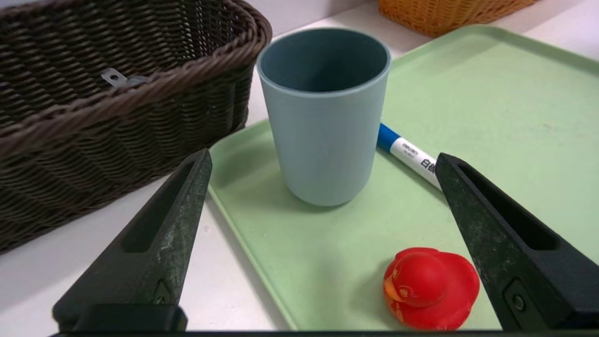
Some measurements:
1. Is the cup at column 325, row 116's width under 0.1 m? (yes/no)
Yes.
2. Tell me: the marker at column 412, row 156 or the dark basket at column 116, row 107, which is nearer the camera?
The dark basket.
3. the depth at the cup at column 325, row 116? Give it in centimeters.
15.3 cm.
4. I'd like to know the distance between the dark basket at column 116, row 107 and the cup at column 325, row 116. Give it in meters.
0.117 m.
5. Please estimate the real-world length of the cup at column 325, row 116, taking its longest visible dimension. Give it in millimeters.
116 mm.
